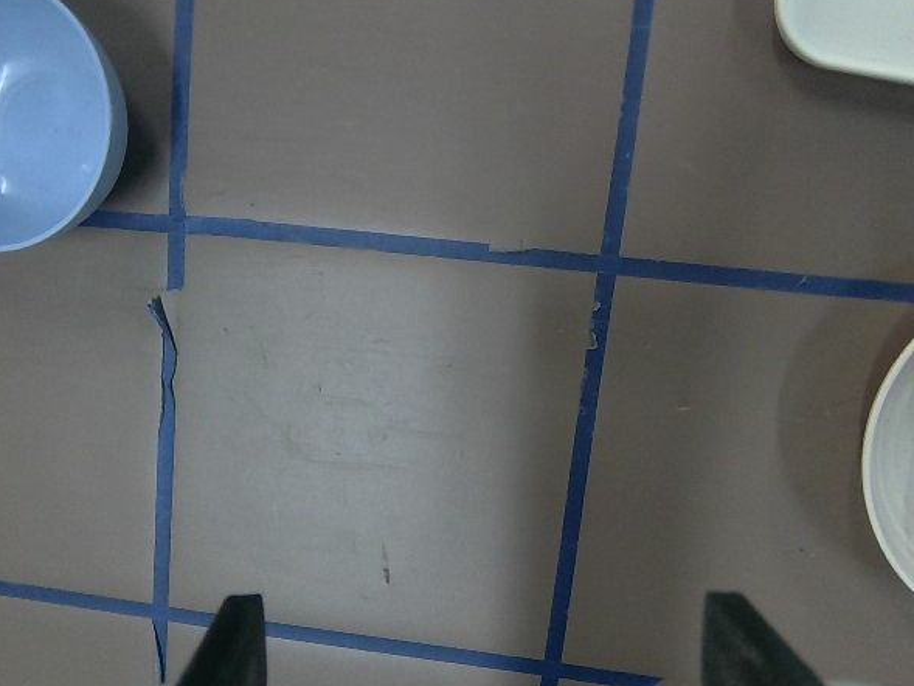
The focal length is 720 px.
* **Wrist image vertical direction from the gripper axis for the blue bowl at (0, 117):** up
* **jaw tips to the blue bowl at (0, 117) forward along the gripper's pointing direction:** 0.26 m
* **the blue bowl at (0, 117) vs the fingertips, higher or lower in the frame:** higher
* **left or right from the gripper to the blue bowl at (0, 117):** left
